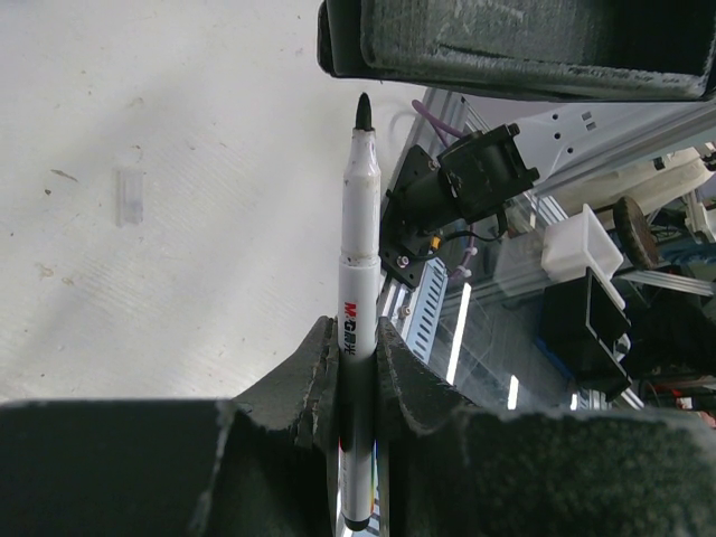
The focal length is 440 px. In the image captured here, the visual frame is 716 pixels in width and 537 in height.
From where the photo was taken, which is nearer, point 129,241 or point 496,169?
point 129,241

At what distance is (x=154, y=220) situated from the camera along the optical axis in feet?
1.047

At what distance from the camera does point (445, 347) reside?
1.647 feet

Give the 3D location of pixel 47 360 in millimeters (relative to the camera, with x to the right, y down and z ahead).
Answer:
(-182, 51, 253)

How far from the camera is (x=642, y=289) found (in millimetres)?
2921

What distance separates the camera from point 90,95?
314mm

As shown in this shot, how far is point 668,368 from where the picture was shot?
2.598 meters

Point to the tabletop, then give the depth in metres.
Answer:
(169, 134), 0.347 metres

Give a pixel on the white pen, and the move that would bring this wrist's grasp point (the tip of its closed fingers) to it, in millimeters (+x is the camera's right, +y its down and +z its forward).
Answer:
(358, 224), offset (0, -29, -53)

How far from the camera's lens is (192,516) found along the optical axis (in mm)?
29

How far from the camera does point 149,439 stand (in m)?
0.032

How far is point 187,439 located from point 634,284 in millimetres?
3373

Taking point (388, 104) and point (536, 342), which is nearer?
point (388, 104)

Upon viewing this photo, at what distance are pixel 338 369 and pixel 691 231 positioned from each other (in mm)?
2464

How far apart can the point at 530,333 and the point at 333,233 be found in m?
0.368

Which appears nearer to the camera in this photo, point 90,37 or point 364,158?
point 364,158

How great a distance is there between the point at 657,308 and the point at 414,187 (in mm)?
2942

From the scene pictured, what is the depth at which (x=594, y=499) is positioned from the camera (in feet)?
0.096

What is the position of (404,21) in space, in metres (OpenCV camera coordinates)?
(0.008, -0.042, 0.073)
